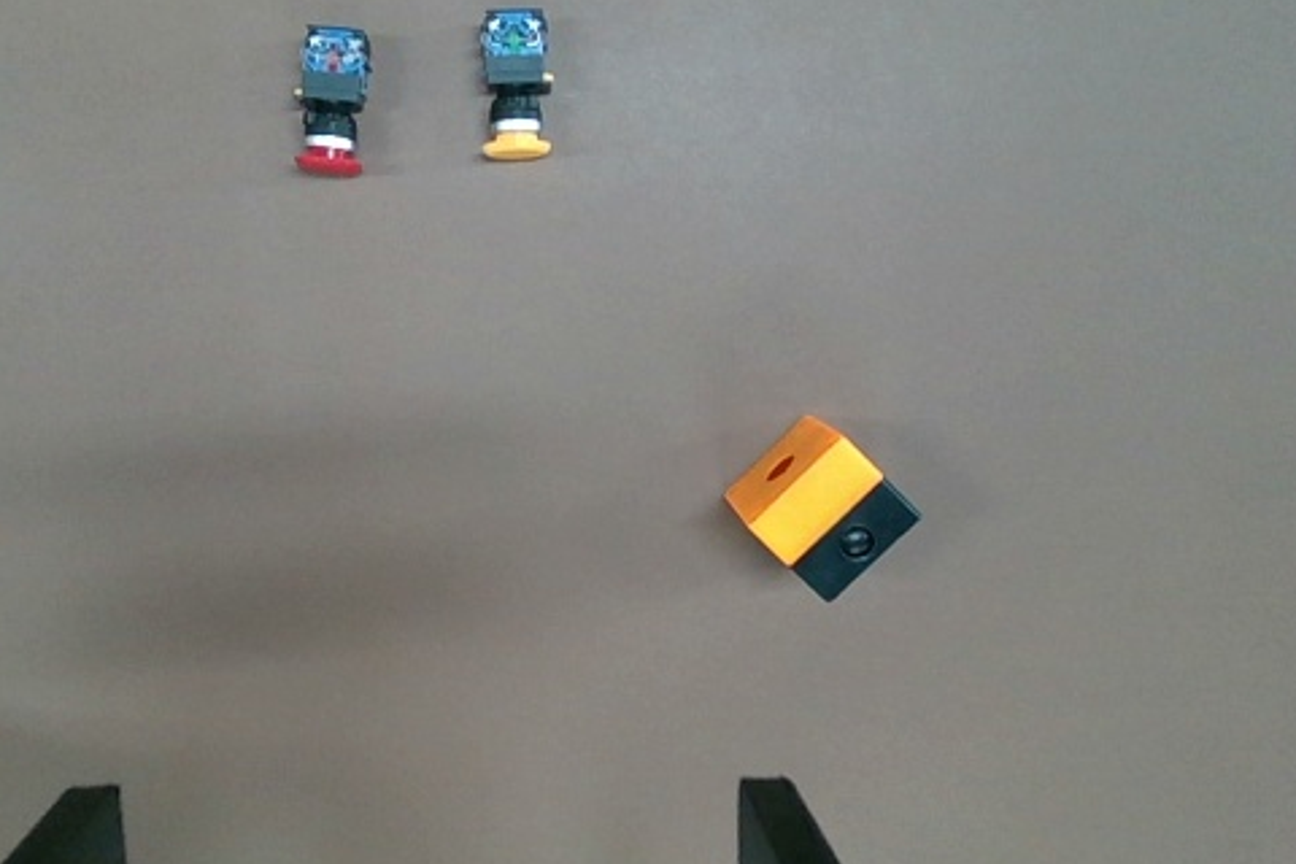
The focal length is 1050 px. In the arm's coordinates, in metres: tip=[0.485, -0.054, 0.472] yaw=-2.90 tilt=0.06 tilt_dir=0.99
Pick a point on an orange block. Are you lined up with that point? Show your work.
Orange block: at (814, 476)
Going straight down, the gripper lands at: (512, 392)
Offset right in the picture ≈ 0.165 m
Offset up in the picture ≈ -0.038 m
Picture right, in the arm's axes = (cos(yaw), sin(yaw)) = (cos(-2.90), sin(-2.90)) = (-0.971, -0.239)
Picture up, in the arm's axes = (-sin(yaw), cos(yaw)) = (0.239, -0.971)
Move = offset right × picture right + offset up × picture up = 0.165 × (-0.971, -0.239) + (-0.038) × (0.239, -0.971) = (-0.169, -0.003) m
New position = tip + move = (0.485, -0.054) + (-0.169, -0.003) = (0.316, -0.057) m
Length of the move = √((-0.169)² + (-0.003)²) = 0.169 m
Lined up (within 0.02 m)? 0.169 ≥ 0.02, so no
